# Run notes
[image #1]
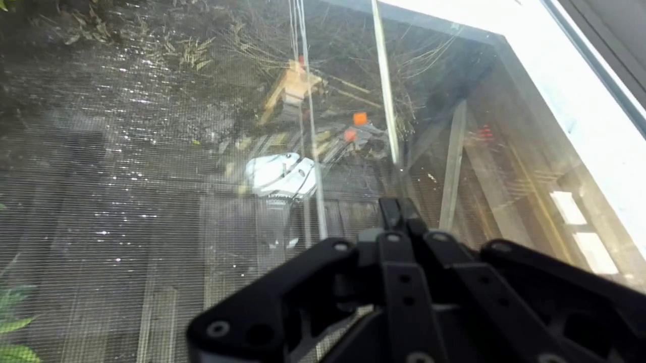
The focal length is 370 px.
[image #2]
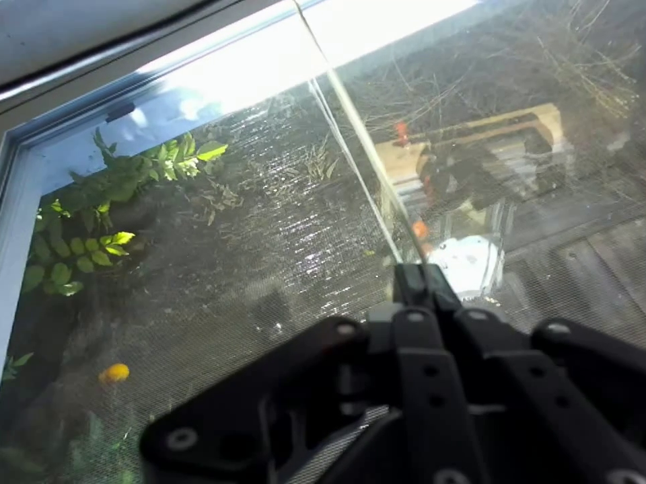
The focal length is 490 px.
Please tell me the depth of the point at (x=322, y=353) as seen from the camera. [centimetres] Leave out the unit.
11.0

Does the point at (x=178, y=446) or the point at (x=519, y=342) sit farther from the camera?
point at (x=519, y=342)

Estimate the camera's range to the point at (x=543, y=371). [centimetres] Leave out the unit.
9.7

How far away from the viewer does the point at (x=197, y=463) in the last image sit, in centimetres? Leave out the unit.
8.1

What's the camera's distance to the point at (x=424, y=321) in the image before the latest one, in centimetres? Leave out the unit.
8.0

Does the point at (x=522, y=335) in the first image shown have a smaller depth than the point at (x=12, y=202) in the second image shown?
yes

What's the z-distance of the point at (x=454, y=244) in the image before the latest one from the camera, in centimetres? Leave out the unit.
12.4

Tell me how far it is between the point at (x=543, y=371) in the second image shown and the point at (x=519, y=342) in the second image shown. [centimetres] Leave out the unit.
2.1

